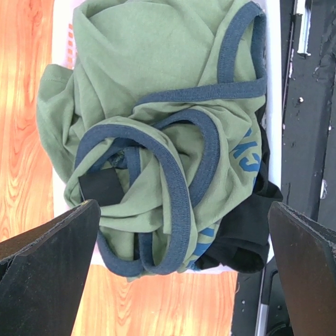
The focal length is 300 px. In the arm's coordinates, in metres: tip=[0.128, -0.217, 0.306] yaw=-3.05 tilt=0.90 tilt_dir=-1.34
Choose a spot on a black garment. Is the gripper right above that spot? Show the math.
Black garment: pixel (244, 234)
Where the gripper would land: (209, 193)
Error right in the image ≈ 0.032 m
Error up in the image ≈ -0.043 m
Image right, in the arm's axes = (cos(yaw), sin(yaw)) = (cos(-3.05), sin(-3.05)) = (-0.996, -0.091)
Image up, in the arm's axes = (-sin(yaw), cos(yaw)) = (0.091, -0.996)
Move = error right × image right + error up × image up = 0.032 × (-0.996, -0.091) + (-0.043) × (0.091, -0.996) = (-0.036, 0.040) m
Goal = tip + move = (0.128, -0.217) + (-0.036, 0.040) = (0.092, -0.177) m
Length of the move = √((-0.036)² + 0.040²) = 0.054 m
Lined up (within 0.02 m)? 0.054 ≥ 0.02, so no
